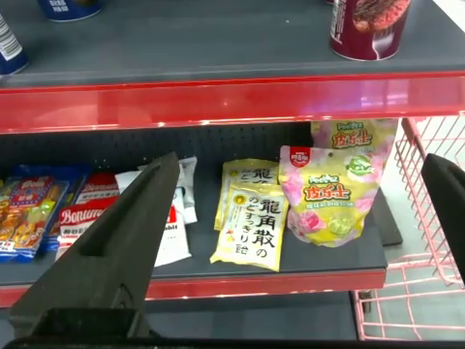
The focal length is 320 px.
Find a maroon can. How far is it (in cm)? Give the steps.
Location: (367, 28)
Edge pixels: (330, 30), (403, 30)
Span in pixels = 403 - 330 = 73 px
True span ~ 6.3 cm
Distance = focal length * true span / span in pixels = 320 * 6.3 / 73 = 27.6 cm
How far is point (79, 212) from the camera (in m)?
0.642
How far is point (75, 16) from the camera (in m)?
0.369
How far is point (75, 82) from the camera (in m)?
0.274
